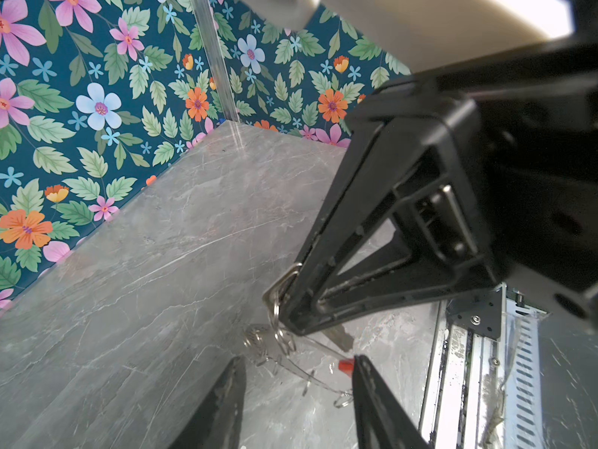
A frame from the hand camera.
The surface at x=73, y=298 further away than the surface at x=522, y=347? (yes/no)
Yes.
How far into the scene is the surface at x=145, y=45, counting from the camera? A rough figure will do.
59 centimeters.
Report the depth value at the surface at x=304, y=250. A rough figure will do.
10 centimeters.
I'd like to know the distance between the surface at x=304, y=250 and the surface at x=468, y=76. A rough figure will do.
7 centimeters.
